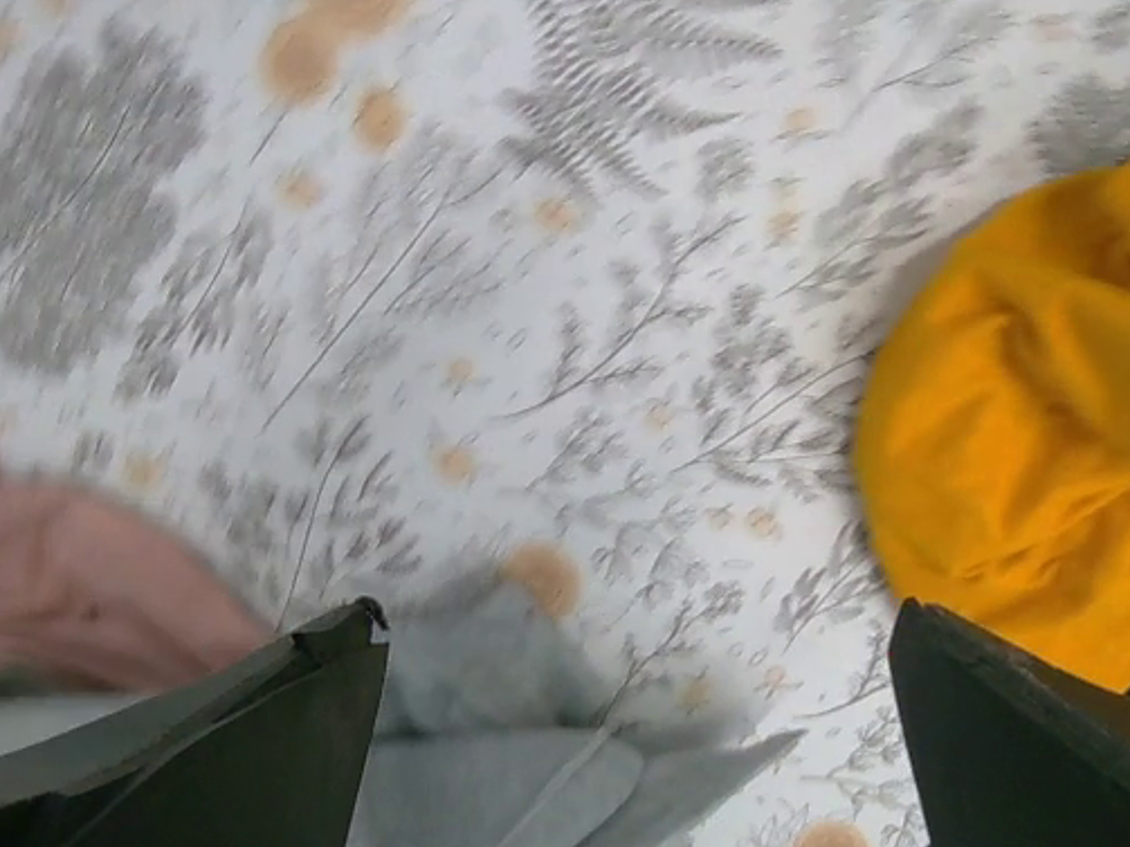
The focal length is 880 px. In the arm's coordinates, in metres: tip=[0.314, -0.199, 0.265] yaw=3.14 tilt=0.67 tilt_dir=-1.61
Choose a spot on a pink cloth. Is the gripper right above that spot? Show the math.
Pink cloth: pixel (46, 576)
Spot straight below the gripper: (629, 442)
Error right in the image ≈ -0.262 m
Error up in the image ≈ -0.056 m
Image right, in the arm's axes = (cos(yaw), sin(yaw)) = (cos(3.14), sin(3.14)) = (-1.000, 0.002)
Image up, in the arm's axes = (-sin(yaw), cos(yaw)) = (-0.002, -1.000)
Move = error right * image right + error up * image up = -0.262 * (-1.000, 0.002) + (-0.056) * (-0.002, -1.000) = (0.262, 0.055) m
Goal = tip + move = (0.314, -0.199) + (0.262, 0.055) = (0.576, -0.144) m
Distance to move = sqrt(0.262^2 + 0.055^2) = 0.268 m
Lined up (within 0.02 m)? 0.268 >= 0.02, so no
